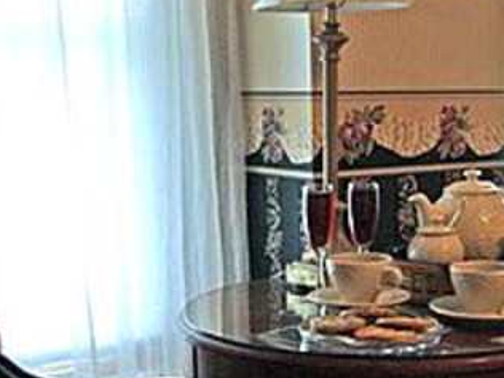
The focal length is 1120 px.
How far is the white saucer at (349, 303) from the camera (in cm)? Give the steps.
Edge pixels: (304, 298), (410, 298)
Actual span: about 19.7 cm
Span in the image = 410 - 304 = 106 px
Depth = focal length * actual span / span in the image = 1120 * 19.7 / 106 = 208.2 cm
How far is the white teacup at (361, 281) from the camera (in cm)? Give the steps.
Edge pixels: (328, 278), (404, 278)
Actual span: about 13.8 cm
Span in the image = 404 - 328 = 76 px
Depth = focal length * actual span / span in the image = 1120 * 13.8 / 76 = 203.4 cm
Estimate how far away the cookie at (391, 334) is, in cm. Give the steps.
Edge pixels: (352, 333), (422, 338)
Actual span: about 11.6 cm
Span in the image = sqrt((422 - 352)^2 + (338 - 333)^2) = 70 px
Depth = focal length * actual span / span in the image = 1120 * 11.6 / 70 = 185.6 cm
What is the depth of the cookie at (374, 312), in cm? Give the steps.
Edge pixels: (342, 310), (398, 314)
Actual span: about 10.1 cm
Span in the image = sqrt((398 - 342)^2 + (314 - 310)^2) = 56 px
Depth = focal length * actual span / span in the image = 1120 * 10.1 / 56 = 202.0 cm
